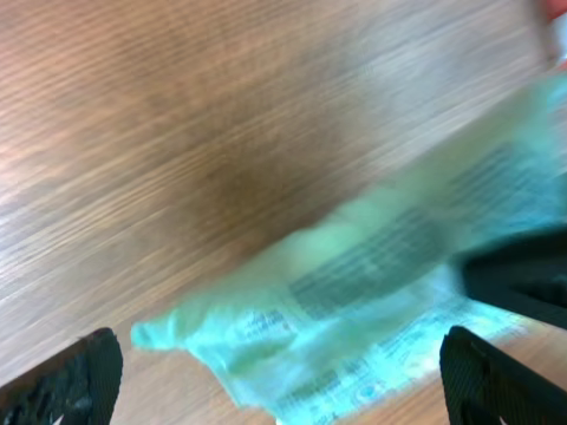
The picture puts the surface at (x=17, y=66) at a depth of 140 millimeters.
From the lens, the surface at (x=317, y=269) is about 99 millimeters away.
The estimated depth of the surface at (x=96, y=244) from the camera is 159 millimeters.
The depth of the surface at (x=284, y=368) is 117 millimeters.
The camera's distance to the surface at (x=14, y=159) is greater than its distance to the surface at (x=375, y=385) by 26 millimeters.
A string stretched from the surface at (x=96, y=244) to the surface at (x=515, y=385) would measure 152 millimeters.
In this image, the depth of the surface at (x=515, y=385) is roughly 66 millimeters.
